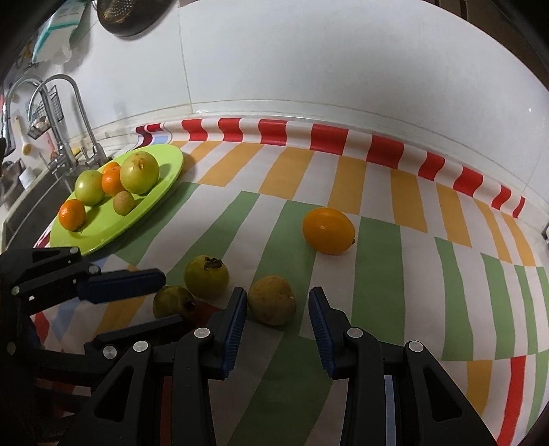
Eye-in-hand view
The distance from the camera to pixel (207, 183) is 8.7 inches.
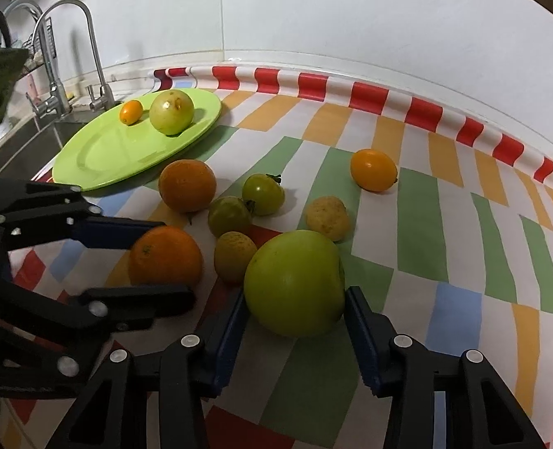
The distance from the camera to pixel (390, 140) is 9.6 inches.
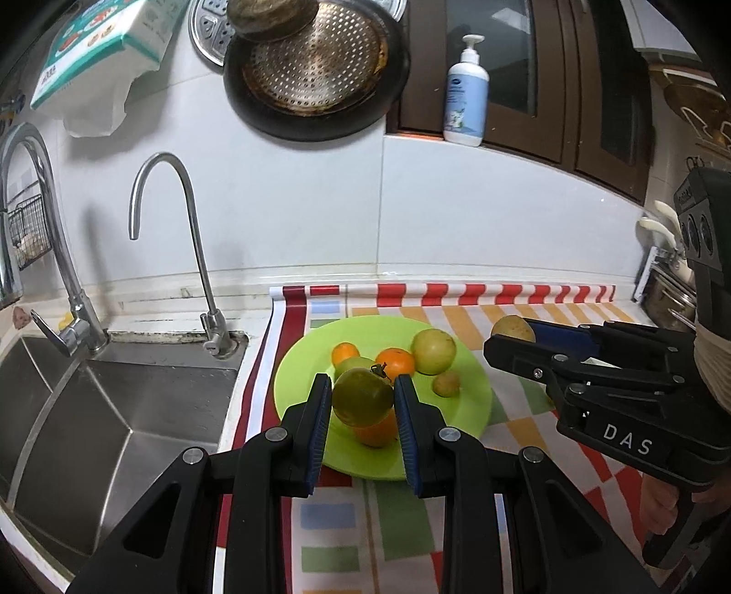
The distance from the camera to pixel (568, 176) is 13.7 inches.
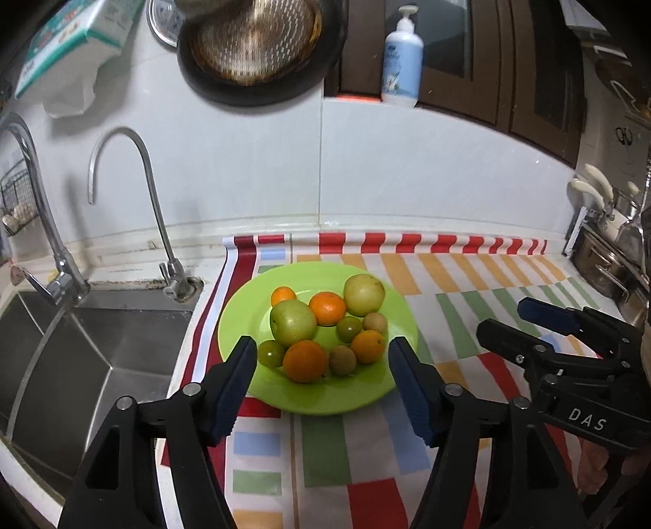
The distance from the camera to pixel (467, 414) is 2.4 inches.
